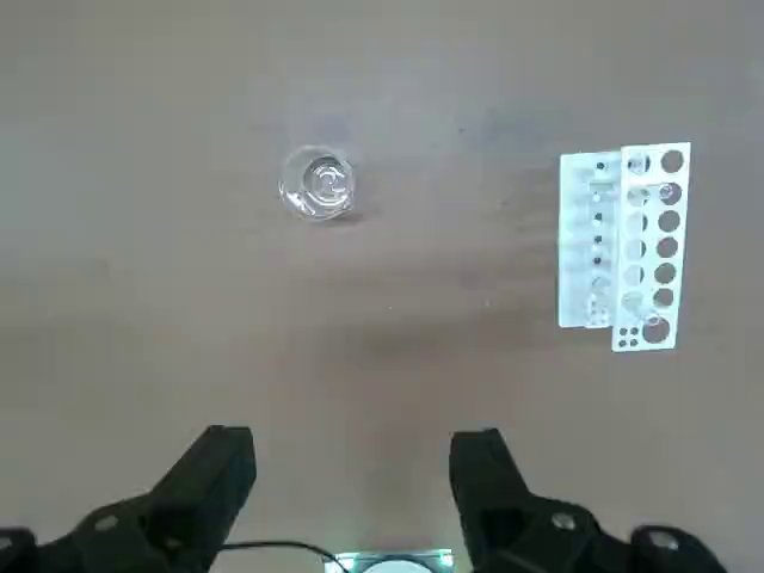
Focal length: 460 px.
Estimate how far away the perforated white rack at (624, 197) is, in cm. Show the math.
True size ~ 22.0 cm
Opposite edges: (621, 351), (625, 147)
Size in the image = sqrt((625 - 621)**2 + (351 - 147)**2) = 204 px
Distance from the camera = focal length * true size / size in the image = 460 * 22.0 / 204 = 49.6 cm
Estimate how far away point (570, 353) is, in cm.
61.8
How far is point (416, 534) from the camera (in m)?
0.694
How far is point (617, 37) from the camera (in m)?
0.526
